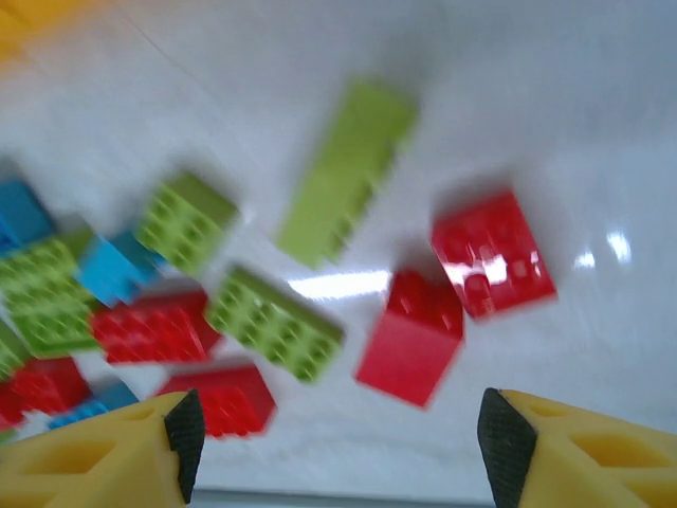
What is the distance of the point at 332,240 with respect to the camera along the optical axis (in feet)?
0.473

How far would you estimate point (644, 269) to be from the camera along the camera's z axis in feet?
0.493

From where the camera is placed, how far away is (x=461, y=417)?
20.1 centimetres

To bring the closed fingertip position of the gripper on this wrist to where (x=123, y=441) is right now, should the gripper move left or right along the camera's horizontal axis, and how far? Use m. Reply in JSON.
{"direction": "left", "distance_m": 0.036}

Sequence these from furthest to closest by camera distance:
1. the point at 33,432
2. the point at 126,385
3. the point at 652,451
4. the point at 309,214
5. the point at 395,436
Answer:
the point at 33,432 > the point at 126,385 > the point at 395,436 > the point at 309,214 > the point at 652,451

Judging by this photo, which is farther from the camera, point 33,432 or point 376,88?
point 33,432

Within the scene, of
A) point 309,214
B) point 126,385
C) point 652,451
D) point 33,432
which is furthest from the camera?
point 33,432

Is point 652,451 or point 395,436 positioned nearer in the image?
point 652,451

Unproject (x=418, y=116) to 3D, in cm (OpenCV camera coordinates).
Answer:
(3.0, -5.0, 14.9)

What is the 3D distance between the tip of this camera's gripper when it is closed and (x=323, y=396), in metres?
0.133

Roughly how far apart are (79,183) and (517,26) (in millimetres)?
200

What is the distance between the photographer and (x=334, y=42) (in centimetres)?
14.6

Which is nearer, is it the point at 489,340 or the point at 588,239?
the point at 588,239

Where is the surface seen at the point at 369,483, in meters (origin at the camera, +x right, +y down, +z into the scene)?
(0.021, 0.132, 0.239)

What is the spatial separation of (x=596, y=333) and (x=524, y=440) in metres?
0.117

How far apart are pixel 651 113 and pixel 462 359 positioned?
0.379 feet

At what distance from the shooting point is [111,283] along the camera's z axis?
18.1 cm

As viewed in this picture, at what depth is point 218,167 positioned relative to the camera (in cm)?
17.9

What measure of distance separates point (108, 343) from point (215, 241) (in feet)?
0.305

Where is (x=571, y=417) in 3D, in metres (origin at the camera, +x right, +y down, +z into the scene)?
(0.042, 0.029, 0.073)

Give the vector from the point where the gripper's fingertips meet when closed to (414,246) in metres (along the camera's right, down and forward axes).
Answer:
(0.031, -0.039, 0.077)

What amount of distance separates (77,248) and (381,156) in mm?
161

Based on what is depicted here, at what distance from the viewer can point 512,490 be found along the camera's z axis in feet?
0.254

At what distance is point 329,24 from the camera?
0.144m

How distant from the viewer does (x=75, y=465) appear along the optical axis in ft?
0.231

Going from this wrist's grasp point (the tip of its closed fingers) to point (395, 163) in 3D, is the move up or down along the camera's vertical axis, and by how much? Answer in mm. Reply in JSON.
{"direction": "up", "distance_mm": 70}

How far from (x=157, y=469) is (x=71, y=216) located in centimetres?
18.5
